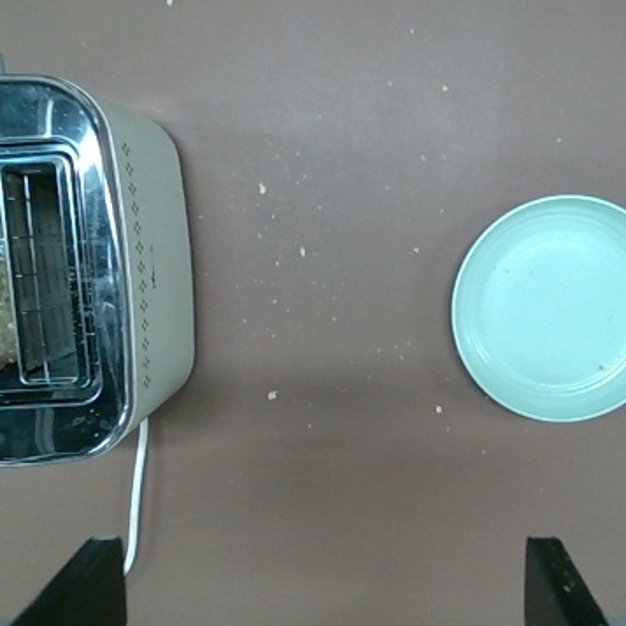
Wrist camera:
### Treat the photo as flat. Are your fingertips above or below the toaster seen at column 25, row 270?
below

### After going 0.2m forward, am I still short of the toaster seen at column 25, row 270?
yes

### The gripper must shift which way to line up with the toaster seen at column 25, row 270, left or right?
left

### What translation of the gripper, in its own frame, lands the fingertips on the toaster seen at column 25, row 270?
left: 0.217m; up: 0.053m; forward: 0.285m

